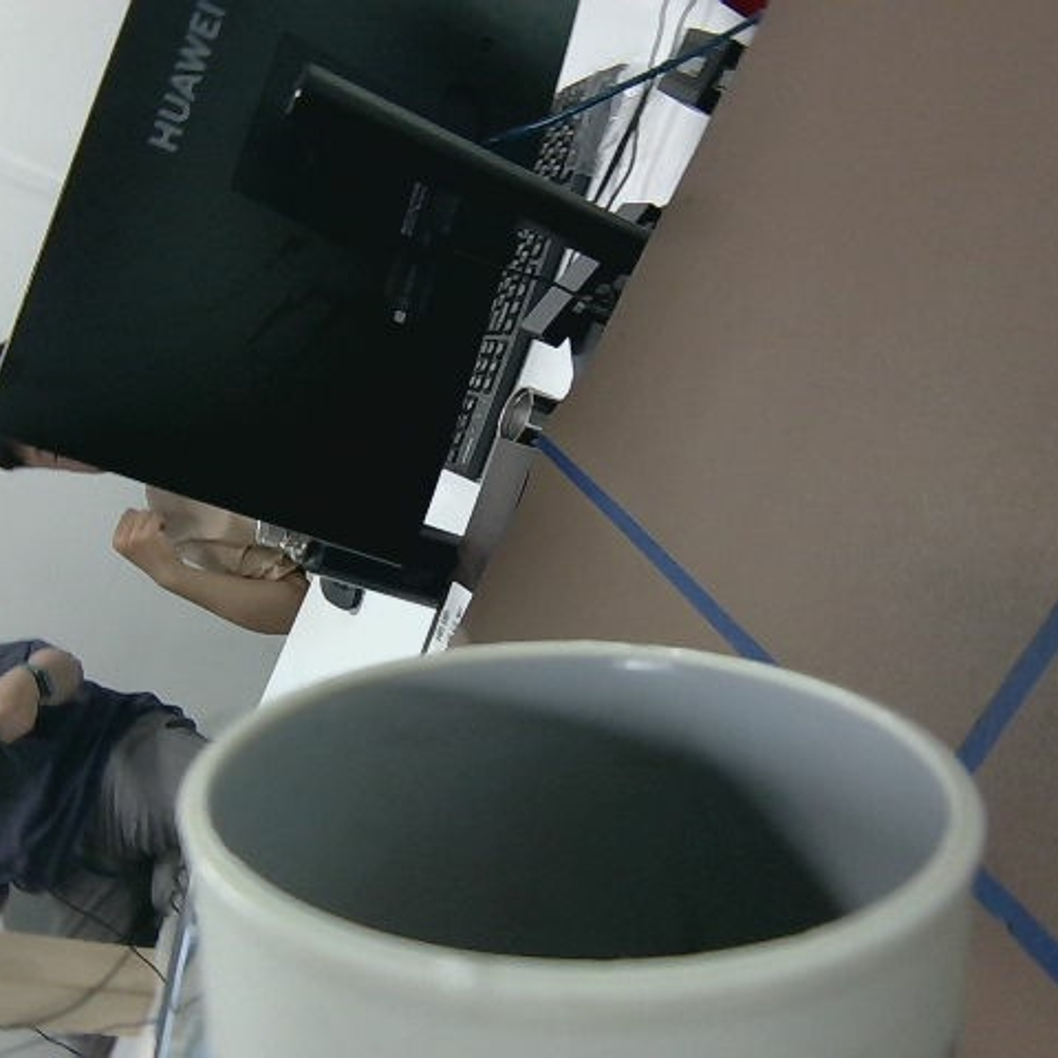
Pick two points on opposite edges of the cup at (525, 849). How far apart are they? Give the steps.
Real size: about 8.2 cm
Edge pixels: (186, 849), (979, 849)
Apparent size = 979 - 186 = 793 px
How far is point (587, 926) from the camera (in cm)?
15.2
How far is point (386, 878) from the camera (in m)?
0.142
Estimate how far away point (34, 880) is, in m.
1.806
